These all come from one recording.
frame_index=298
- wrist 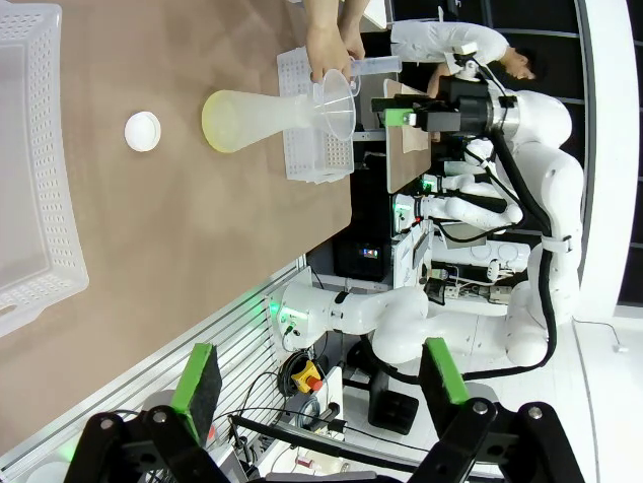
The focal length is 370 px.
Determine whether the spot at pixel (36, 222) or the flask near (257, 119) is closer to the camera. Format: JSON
{"result": "spot at pixel (36, 222)"}

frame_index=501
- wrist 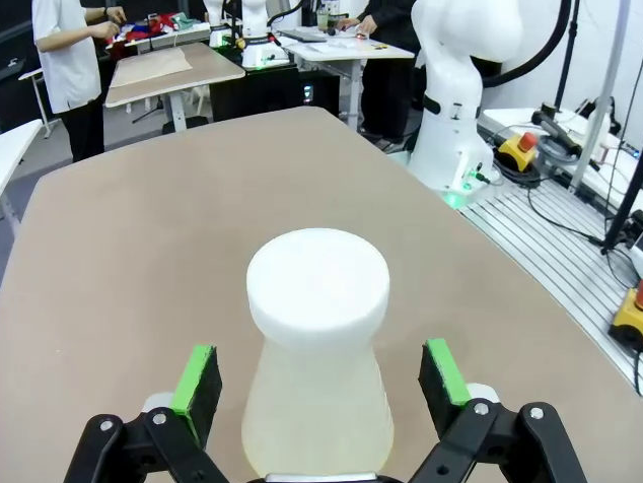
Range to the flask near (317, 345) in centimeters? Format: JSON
{"result_cm": 11.2}

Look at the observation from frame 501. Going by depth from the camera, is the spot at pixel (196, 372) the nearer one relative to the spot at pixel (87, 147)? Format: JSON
{"result": true}

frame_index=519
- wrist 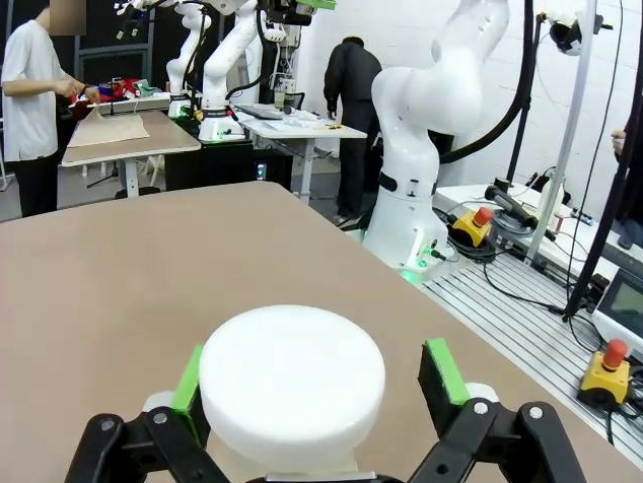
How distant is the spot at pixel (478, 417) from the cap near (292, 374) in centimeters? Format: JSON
{"result_cm": 5.7}

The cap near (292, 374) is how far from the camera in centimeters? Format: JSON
{"result_cm": 9.6}

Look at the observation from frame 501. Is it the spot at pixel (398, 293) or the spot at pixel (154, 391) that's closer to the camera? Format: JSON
{"result": "spot at pixel (154, 391)"}

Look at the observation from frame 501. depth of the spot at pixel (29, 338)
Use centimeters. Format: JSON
{"result_cm": 28.6}

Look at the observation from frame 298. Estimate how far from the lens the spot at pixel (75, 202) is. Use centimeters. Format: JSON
{"result_cm": 35.9}

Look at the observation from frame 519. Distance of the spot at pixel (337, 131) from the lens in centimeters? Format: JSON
{"result_cm": 184.5}

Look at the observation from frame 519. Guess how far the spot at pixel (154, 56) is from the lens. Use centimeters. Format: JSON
{"result_cm": 378.6}

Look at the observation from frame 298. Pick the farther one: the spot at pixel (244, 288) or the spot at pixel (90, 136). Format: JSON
{"result": "spot at pixel (244, 288)"}

